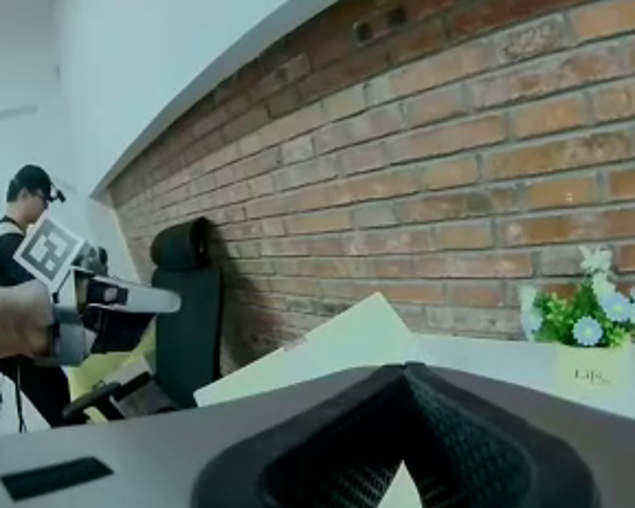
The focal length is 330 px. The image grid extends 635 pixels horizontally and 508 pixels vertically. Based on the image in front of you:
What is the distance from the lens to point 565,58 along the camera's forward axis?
32.1cm

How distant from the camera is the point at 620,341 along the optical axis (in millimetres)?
318

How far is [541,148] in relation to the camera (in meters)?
0.396

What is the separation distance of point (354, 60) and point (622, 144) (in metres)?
0.487

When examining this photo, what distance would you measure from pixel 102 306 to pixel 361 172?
49.4 cm

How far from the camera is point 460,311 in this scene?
61.4 cm

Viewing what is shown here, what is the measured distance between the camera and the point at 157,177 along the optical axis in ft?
4.804

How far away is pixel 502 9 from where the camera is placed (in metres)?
0.353

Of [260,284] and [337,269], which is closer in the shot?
[337,269]

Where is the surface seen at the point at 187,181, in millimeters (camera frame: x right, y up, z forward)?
(-492, 259, 1243)

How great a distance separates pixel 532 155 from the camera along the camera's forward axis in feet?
1.347

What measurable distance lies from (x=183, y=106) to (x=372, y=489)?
104.4 cm

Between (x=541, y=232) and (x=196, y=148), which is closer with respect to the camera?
(x=541, y=232)

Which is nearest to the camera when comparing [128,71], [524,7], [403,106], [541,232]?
[524,7]

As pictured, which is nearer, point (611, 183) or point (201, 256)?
point (611, 183)

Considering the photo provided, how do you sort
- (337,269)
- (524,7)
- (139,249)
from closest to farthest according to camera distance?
(524,7) < (337,269) < (139,249)

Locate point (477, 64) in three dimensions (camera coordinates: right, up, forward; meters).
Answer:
(0.235, 0.289, 0.414)

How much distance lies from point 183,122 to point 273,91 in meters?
0.528

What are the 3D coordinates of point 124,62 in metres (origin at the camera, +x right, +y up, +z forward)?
(-0.688, 0.607, 0.993)

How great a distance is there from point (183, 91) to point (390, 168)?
0.566m

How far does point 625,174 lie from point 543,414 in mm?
469

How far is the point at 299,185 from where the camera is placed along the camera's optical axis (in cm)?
80.4

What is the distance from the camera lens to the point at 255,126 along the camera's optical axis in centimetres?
84.4
